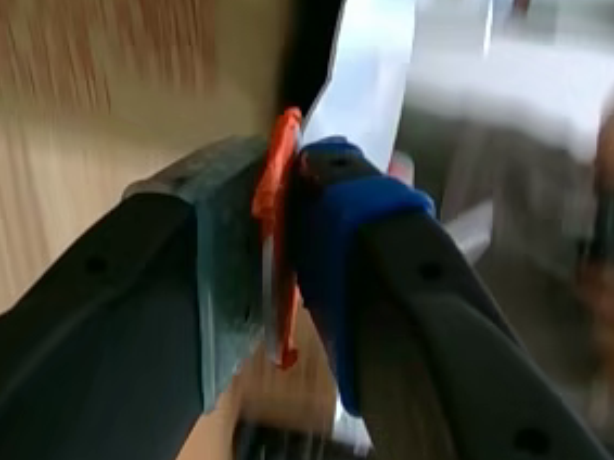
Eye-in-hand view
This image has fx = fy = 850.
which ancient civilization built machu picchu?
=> machu picchu was built by the inca.
Distance of pixel (x=374, y=387) from the lens? A rough figure will do. Say it as you would aloud.
=> four inches
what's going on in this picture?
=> a gripper with two dark fingers, one with a blue tip and one with a grey tip, is pinching a thin orange object over a blurry background with a wood-look surface.
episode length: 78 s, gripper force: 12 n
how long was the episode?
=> the episode was 78 seconds long.
Which one is less deep in the scene, pixel (x=272, y=50) or pixel (x=120, y=387)?
=> pixel (x=120, y=387)
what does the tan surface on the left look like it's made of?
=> wood, or something wood-look
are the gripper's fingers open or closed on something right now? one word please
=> closed
Depth to the point at (x=369, y=31), please. A rough figure will do. Say it as you would aloud.
=> six inches
Please compute the straight-line distance between pixel (x=374, y=387) and pixel (x=272, y=50). A rough figure will do. Say it as you would aloud.
=> three inches
